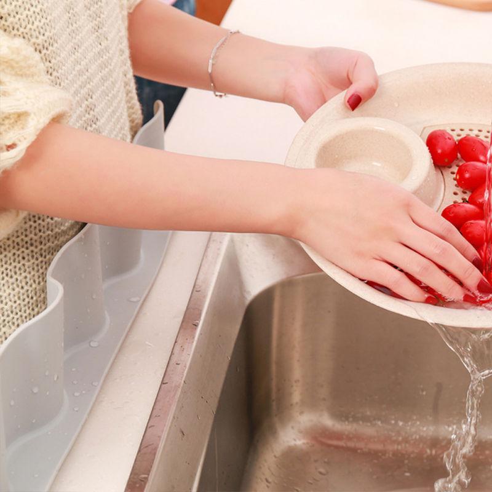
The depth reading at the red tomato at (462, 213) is 35.6 in.
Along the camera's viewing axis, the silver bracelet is 41.4 in out.
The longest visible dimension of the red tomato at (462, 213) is 1.3 in.
